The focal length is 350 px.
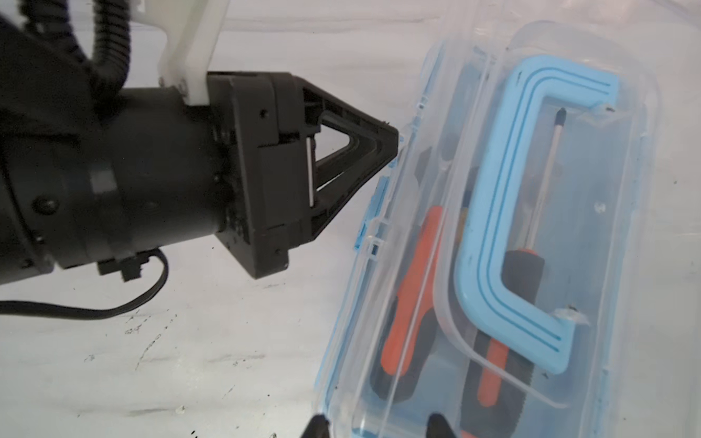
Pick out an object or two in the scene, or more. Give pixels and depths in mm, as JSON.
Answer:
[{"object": "light-blue C-shaped handle", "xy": [483, 213], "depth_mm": 136}]

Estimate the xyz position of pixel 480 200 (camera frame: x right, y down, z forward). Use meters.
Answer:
(0.052, -0.007, 0.138)

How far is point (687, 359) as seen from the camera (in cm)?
24.6

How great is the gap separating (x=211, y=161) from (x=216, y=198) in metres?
0.01

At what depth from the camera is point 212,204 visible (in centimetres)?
13.9

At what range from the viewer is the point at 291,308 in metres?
0.29

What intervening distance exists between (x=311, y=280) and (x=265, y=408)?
9.7cm

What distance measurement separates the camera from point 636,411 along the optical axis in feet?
0.79

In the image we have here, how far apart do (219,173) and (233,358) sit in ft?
0.63

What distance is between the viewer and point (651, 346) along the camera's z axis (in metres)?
0.25

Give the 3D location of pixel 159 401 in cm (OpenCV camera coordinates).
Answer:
(-14.7, 13.3, 27.8)

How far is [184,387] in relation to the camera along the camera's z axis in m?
0.28

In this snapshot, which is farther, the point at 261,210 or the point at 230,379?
the point at 230,379

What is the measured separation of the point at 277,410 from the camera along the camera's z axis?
0.27m

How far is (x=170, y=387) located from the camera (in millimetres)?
280

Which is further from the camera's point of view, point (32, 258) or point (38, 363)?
point (38, 363)

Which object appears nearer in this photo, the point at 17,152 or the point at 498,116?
the point at 17,152

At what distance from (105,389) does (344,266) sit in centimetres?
20.8
